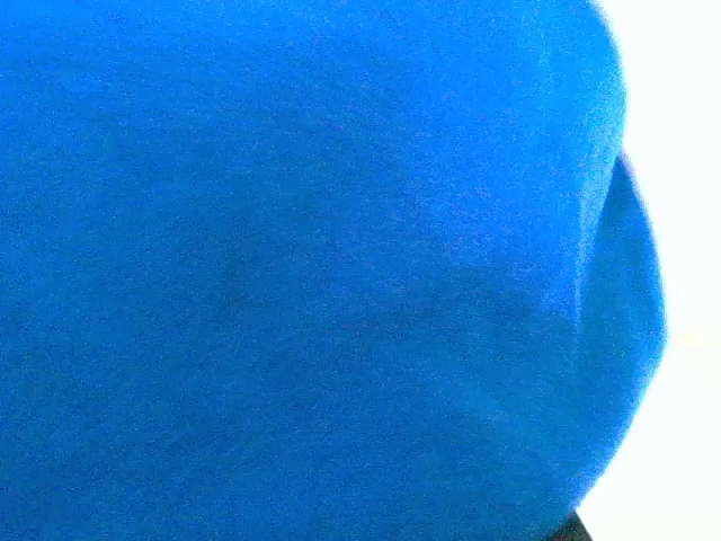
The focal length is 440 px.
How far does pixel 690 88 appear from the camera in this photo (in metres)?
0.150

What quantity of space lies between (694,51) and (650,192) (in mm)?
52

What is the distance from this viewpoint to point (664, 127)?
5.92 inches

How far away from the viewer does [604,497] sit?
139 millimetres

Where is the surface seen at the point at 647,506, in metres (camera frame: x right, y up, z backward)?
(0.089, -0.072, -0.136)

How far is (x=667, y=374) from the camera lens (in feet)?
0.459

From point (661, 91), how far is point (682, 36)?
21mm

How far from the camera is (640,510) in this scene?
13.6 cm

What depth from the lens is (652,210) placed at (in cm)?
14.8

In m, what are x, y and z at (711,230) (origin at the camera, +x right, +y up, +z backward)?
(0.114, 0.015, -0.143)

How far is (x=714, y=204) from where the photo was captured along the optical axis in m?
0.143

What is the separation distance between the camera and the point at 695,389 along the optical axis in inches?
5.41

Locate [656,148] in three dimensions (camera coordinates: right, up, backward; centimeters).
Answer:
(10.1, 4.4, -15.0)

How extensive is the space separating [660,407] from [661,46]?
0.124 metres

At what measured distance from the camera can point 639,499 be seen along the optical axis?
0.137 metres
